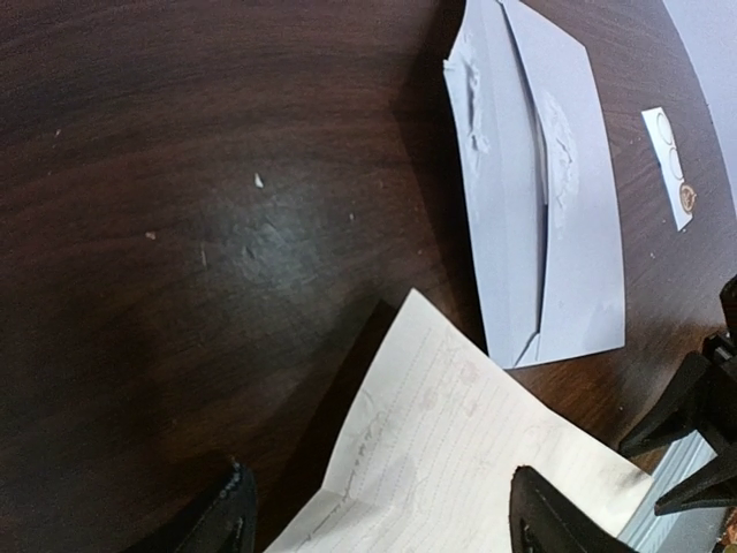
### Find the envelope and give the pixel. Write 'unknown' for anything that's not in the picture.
(542, 207)

